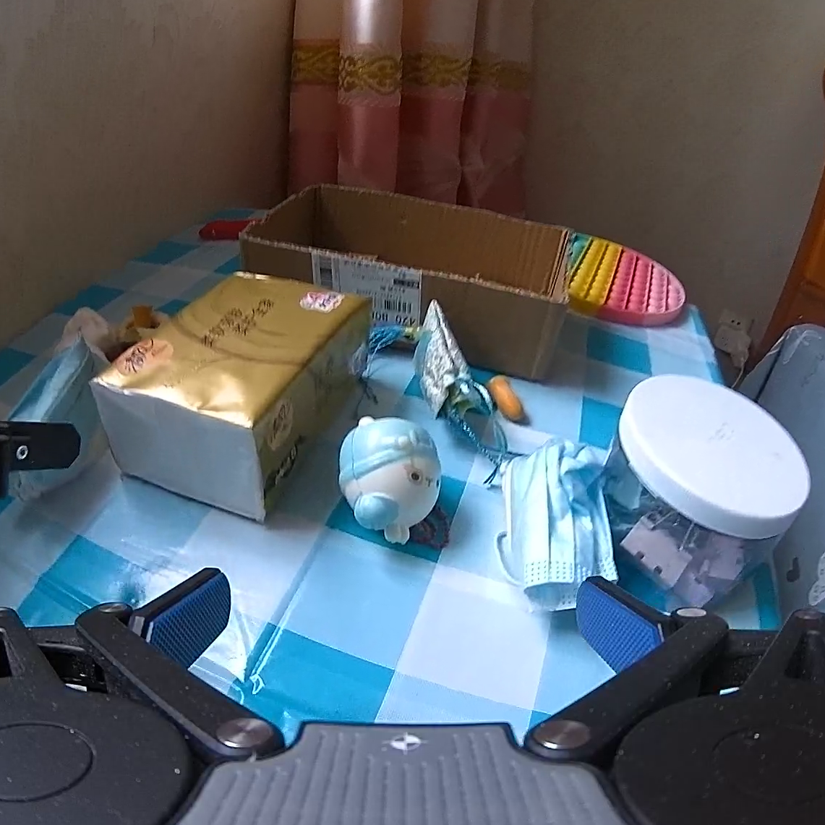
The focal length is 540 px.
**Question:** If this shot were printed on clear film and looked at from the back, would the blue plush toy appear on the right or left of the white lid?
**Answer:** right

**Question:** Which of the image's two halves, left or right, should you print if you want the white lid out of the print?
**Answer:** left

